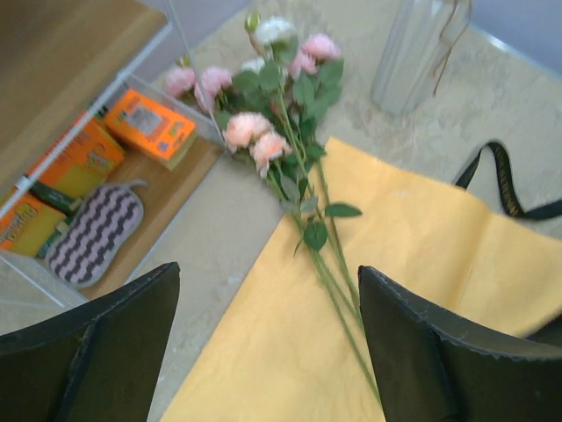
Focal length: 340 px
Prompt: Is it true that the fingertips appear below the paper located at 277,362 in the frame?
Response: No.

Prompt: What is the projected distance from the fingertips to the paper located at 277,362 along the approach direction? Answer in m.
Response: 0.07 m in the pointing direction.

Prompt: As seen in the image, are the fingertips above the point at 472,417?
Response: Yes.

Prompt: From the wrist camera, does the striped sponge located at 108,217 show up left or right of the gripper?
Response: I'd say left.

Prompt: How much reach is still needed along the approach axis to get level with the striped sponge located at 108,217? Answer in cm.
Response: The striped sponge located at 108,217 is 24 cm ahead.

